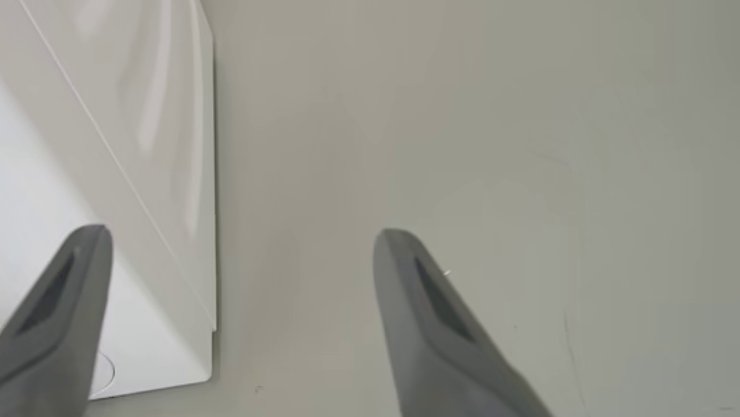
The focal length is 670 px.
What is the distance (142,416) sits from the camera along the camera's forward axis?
47.7 cm

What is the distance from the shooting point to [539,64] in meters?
0.619

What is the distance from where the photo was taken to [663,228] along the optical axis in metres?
0.514

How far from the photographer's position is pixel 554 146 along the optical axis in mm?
566

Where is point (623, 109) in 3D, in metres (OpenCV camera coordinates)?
(0.197, -0.081, 0.577)

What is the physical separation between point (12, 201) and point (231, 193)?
0.992 ft

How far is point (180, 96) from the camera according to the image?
0.506 meters

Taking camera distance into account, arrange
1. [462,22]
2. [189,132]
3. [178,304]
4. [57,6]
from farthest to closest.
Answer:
1. [462,22]
2. [189,132]
3. [178,304]
4. [57,6]

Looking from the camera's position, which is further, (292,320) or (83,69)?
(292,320)

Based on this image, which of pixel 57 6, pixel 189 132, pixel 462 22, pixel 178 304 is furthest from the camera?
pixel 462 22

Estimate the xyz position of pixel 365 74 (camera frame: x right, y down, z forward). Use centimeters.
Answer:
(-0.5, -12.9, 64.5)

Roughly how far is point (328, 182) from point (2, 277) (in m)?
0.303

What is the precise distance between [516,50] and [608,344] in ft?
0.919

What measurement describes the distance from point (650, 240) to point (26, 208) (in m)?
0.411

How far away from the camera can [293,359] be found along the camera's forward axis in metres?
0.491

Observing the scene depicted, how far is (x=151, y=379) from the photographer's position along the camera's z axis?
444 mm

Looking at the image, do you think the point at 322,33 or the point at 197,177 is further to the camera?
the point at 322,33

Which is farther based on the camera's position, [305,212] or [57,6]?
[305,212]

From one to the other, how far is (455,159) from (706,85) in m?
0.200

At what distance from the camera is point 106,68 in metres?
0.355

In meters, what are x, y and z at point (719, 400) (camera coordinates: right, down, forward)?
(0.198, 0.109, 0.446)

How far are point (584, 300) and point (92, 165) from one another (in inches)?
13.28

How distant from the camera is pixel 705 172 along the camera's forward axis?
0.535 metres
